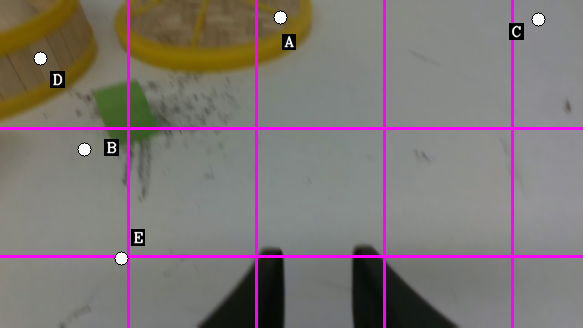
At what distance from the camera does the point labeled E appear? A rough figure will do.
The camera sees the point labeled E at a depth of 26 cm.
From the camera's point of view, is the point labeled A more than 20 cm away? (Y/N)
Y.
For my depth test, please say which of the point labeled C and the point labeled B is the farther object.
Between the point labeled C and the point labeled B, the more distant from the lens is the point labeled C.
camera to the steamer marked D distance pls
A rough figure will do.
The steamer marked D sits 37 cm from the camera.
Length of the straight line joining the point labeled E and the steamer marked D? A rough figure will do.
The distance from the point labeled E to the steamer marked D is 22 cm.
